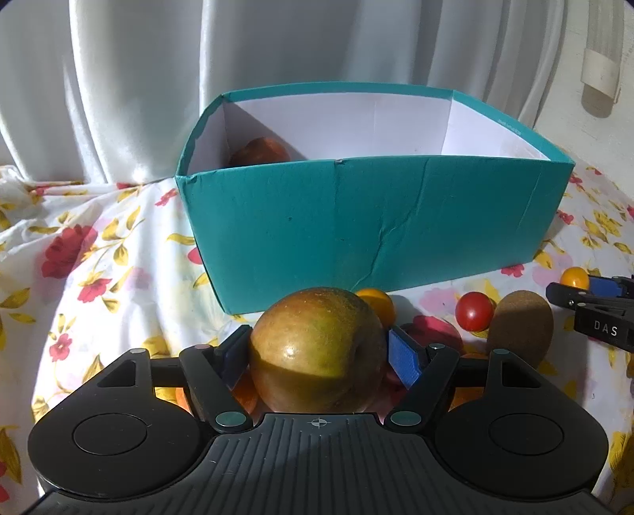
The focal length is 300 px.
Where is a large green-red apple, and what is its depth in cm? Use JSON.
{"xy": [317, 353], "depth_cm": 10.4}
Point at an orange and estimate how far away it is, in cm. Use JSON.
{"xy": [569, 279], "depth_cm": 19.5}
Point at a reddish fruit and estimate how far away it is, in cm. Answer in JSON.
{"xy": [474, 308], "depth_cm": 17.9}
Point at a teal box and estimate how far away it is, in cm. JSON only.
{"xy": [406, 186], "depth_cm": 15.0}
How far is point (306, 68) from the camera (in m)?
0.336
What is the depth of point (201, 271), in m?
0.233
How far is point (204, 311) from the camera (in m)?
0.205
